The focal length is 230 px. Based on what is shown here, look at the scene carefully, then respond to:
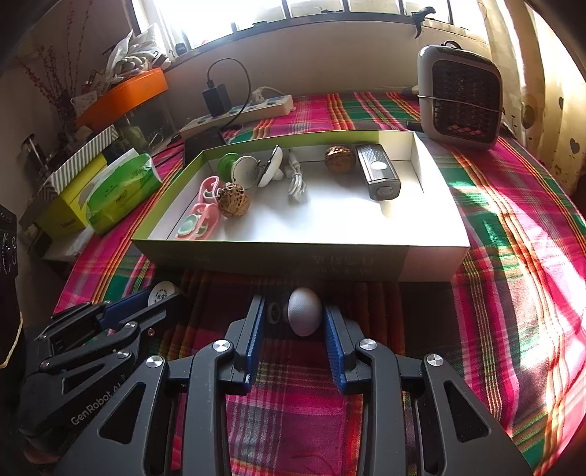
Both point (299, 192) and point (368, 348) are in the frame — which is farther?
point (299, 192)

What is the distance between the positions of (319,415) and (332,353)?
0.134 ft

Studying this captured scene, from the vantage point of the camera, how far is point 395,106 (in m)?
0.34

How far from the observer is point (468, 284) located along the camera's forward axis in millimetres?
112

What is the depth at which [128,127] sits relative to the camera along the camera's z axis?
15.23 inches

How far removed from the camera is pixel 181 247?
0.465 ft

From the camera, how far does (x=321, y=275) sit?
13.3 centimetres

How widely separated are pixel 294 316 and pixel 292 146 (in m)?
0.18

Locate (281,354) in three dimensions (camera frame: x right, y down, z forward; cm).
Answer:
(-0.6, 6.1, 11.6)

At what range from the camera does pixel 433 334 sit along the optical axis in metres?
0.10

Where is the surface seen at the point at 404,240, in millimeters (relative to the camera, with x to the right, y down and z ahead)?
(79, -4, 145)

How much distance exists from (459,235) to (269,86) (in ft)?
1.84

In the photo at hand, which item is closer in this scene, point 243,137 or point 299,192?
point 299,192

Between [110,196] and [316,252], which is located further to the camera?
[110,196]

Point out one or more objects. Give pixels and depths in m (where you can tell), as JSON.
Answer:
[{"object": "small heater", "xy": [460, 95]}, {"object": "pink case", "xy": [202, 221], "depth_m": 0.177}, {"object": "green-and-white spool", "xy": [238, 167], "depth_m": 0.203}, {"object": "white cable", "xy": [296, 181]}, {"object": "box", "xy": [293, 256], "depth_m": 0.123}, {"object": "silver lighter", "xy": [377, 176], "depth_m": 0.161}]

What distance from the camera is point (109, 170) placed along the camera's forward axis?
0.766ft

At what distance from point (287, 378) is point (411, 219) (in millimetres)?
139

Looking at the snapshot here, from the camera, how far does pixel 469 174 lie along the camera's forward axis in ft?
0.58
